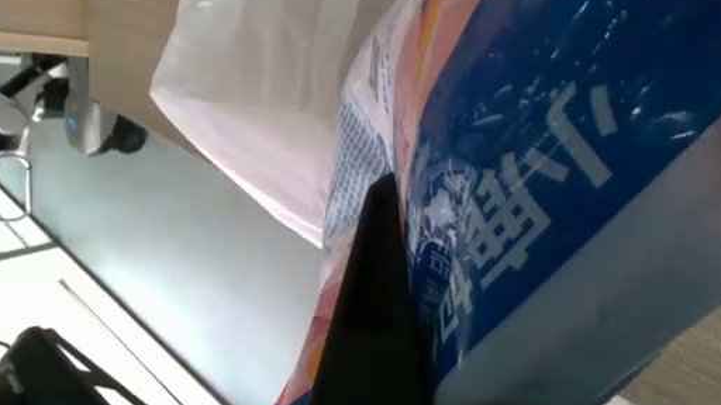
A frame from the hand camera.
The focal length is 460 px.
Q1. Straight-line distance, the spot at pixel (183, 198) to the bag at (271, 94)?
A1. about 183.5 cm

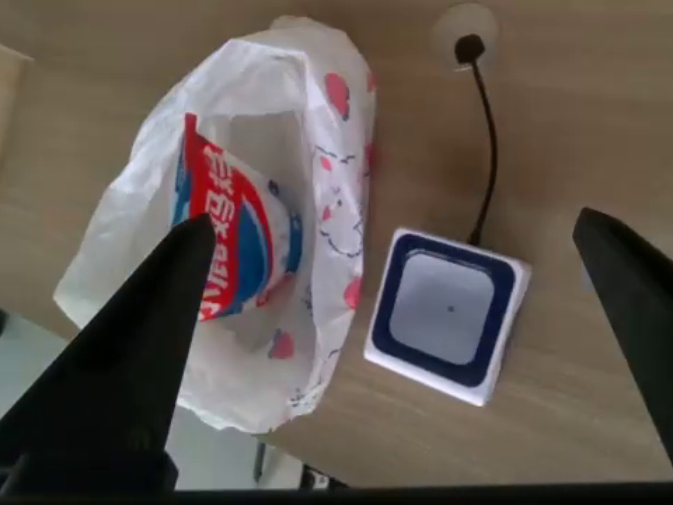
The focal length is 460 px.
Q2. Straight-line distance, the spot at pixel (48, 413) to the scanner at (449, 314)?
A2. about 26.9 cm

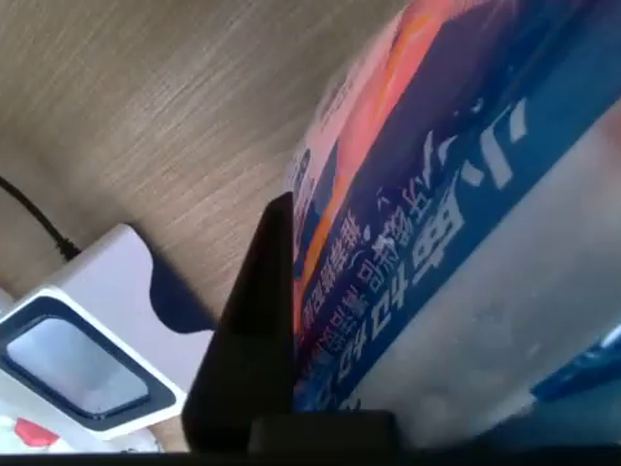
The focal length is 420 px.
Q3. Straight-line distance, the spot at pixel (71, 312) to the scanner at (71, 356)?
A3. about 3.7 cm

